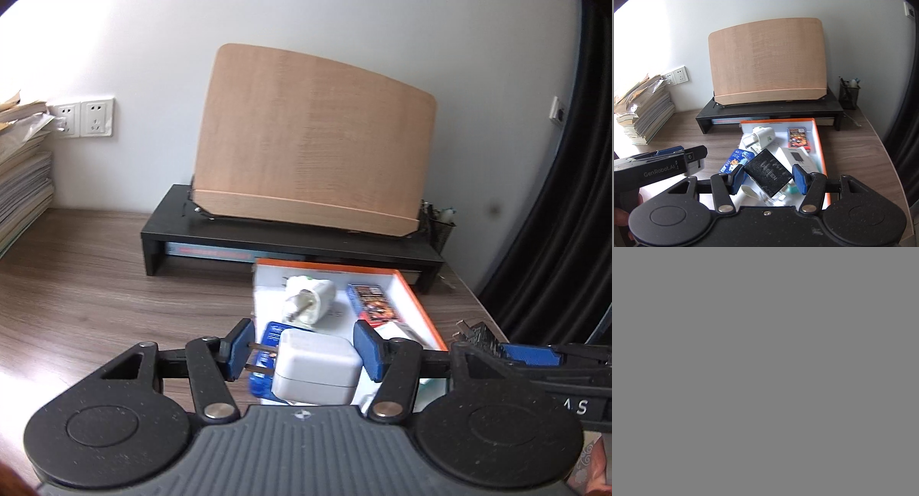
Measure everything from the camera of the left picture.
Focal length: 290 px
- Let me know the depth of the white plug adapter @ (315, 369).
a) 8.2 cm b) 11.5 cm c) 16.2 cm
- b
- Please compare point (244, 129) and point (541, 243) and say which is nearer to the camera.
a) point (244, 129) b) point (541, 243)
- a
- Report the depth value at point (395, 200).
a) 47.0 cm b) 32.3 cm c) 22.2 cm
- a
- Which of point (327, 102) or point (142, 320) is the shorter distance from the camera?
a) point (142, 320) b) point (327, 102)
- a
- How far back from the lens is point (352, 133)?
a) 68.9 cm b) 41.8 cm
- b
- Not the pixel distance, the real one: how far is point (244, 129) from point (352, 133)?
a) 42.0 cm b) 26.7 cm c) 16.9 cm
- c
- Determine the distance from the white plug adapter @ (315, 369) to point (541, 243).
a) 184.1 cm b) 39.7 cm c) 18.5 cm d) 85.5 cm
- d
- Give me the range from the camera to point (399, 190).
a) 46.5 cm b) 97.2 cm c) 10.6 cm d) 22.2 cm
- a
